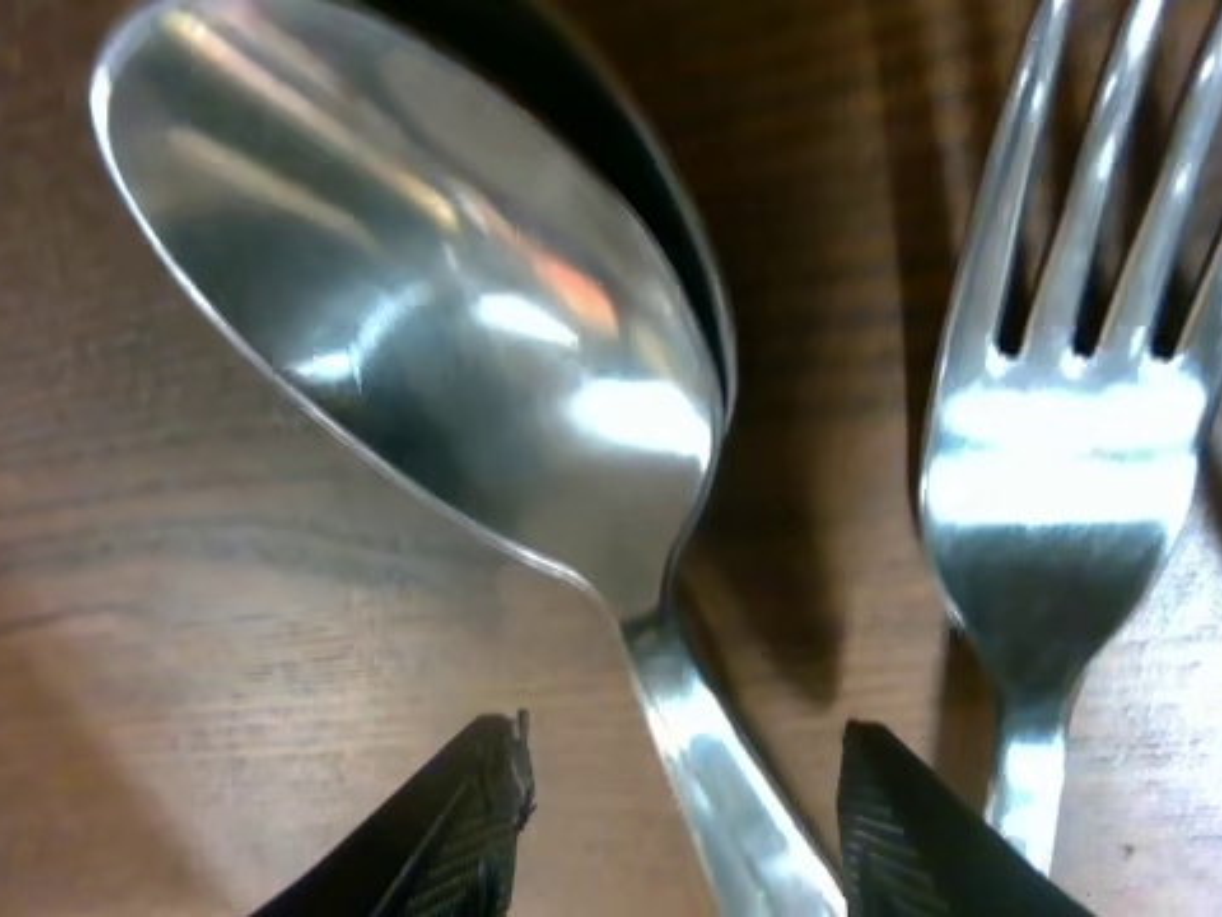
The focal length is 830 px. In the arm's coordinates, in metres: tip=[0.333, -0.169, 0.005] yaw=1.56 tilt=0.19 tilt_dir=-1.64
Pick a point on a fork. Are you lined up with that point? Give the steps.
Fork: at (1062, 429)
Spot straight below the gripper: (685, 704)
Gap right in the picture ≈ 0.038 m
Gap up in the picture ≈ 0.040 m
Picture right, in the arm's axes = (cos(yaw), sin(yaw)) = (cos(1.56), sin(1.56)) = (0.011, 1.000)
Picture up, in the arm's axes = (-sin(yaw), cos(yaw)) = (-1.000, 0.011)
Move = gap right × picture right + gap up × picture up = 0.038 × (0.011, 1.000) + 0.040 × (-1.000, 0.011) = (-0.040, 0.038) m
New position = tip + move = (0.333, -0.169) + (-0.040, 0.038) = (0.293, -0.131) m
Distance to move = √((-0.040)² + 0.038²) = 0.055 m
Lined up (within 0.02 m)? 0.055 ≥ 0.02, so no
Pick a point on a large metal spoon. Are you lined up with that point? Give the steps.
Large metal spoon: at (393, 240)
Spot straight below the gripper: (685, 704)
Gap right in the picture ≈ -0.027 m
Gap up in the picture ≈ 0.058 m
Picture right, in the arm's axes = (cos(yaw), sin(yaw)) = (cos(1.56), sin(1.56)) = (0.011, 1.000)
Picture up, in the arm's axes = (-sin(yaw), cos(yaw)) = (-1.000, 0.011)
Move = gap right × picture right + gap up × picture up = -0.027 × (0.011, 1.000) + 0.058 × (-1.000, 0.011) = (-0.058, -0.026) m
New position = tip + move = (0.333, -0.169) + (-0.058, -0.026) = (0.275, -0.195) m
Distance to move = √((-0.058)² + (-0.026)²) = 0.064 m
Lined up (within 0.02 m)? 0.064 ≥ 0.02, so no
